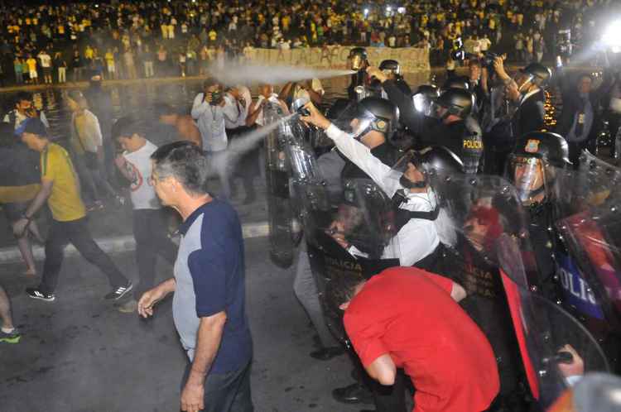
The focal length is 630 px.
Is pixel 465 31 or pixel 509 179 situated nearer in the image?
pixel 509 179

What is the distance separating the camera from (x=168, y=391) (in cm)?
453

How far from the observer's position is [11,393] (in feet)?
14.8

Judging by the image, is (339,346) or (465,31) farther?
(465,31)

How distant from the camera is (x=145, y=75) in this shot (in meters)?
29.6

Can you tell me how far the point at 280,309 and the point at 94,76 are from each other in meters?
9.31

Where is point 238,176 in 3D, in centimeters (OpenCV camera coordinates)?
(-111, -46, 976)

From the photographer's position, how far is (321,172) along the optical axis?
5.16 m

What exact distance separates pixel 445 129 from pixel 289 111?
1.71m

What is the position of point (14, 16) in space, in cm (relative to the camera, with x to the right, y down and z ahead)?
(-1494, -959, 3170)

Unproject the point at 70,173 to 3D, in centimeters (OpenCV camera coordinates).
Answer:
(-217, -30, 569)

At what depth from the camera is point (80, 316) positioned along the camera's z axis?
5727mm

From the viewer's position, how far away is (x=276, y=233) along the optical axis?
5.54 meters

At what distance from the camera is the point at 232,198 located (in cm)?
913

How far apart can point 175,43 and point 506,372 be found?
3012 centimetres

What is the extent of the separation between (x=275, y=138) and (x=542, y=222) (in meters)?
2.26

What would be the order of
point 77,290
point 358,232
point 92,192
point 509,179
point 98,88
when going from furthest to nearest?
point 98,88 → point 92,192 → point 77,290 → point 509,179 → point 358,232

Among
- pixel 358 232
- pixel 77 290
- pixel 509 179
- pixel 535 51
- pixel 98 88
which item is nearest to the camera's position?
pixel 358 232

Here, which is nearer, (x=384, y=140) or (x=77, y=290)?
(x=384, y=140)

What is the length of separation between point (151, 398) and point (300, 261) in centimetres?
144

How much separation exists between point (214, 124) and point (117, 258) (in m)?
2.24

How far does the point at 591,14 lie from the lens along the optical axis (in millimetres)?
39719

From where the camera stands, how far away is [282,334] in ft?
17.6
